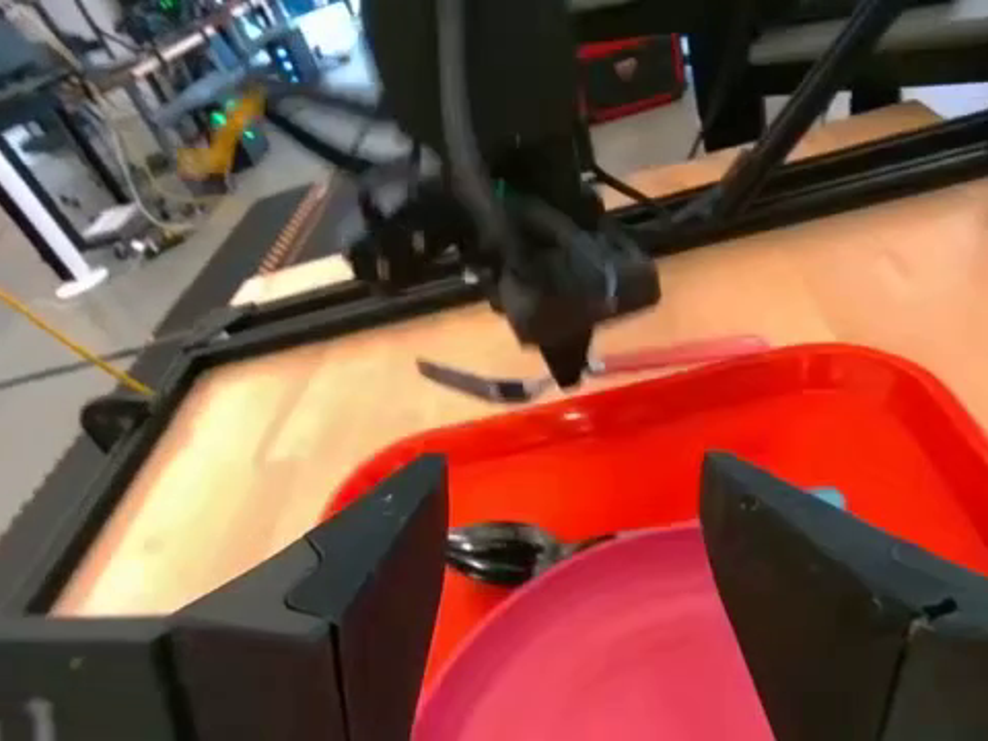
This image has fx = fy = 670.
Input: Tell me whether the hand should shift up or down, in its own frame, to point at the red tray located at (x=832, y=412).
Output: Down.
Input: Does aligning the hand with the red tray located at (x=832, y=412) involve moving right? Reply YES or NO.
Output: YES.
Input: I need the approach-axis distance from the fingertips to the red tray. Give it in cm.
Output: Approx. 25 cm.
